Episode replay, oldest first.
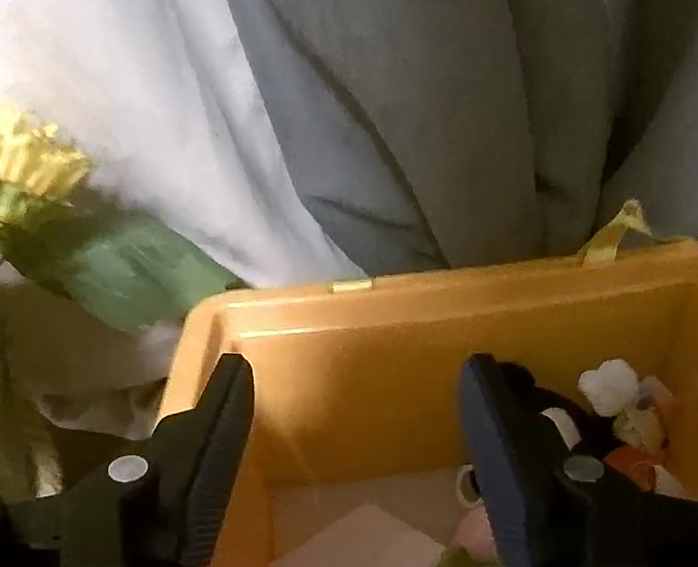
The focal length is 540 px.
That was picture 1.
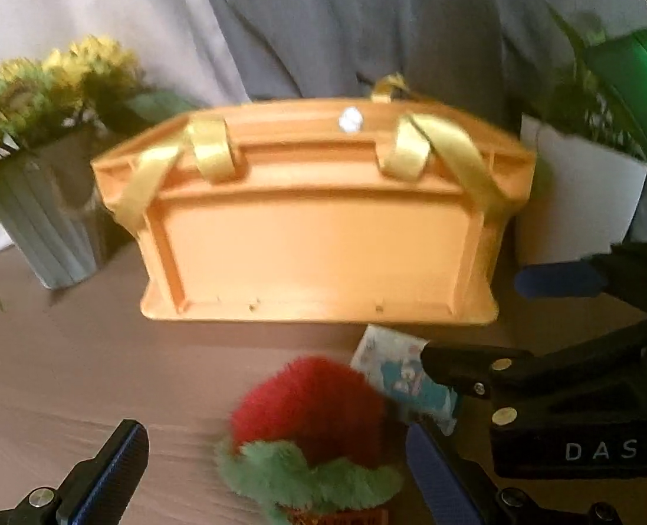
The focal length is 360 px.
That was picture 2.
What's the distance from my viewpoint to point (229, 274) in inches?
10.2
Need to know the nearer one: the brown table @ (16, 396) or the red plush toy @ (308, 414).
red plush toy
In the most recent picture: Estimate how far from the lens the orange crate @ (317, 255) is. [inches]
9.7
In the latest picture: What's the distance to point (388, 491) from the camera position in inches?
5.2
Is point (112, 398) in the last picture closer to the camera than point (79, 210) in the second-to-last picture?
Yep
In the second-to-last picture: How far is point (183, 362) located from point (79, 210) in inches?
4.2
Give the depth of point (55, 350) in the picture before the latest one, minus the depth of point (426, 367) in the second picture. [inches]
7.0
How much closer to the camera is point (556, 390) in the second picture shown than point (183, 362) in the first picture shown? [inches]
5.5
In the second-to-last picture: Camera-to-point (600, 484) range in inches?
3.0
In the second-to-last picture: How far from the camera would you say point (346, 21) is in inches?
9.4
